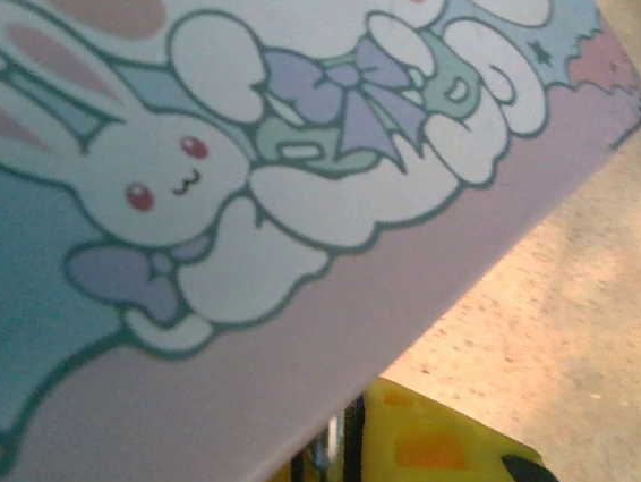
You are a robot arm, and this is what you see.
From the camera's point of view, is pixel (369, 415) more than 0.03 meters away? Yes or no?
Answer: Yes
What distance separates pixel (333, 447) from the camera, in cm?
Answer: 6.8 centimeters
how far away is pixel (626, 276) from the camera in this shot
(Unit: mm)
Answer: 282 millimeters
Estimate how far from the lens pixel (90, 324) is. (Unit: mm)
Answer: 41 millimeters
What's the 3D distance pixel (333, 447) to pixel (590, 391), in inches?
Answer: 8.6 inches
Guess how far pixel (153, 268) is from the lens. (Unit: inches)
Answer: 1.8 inches
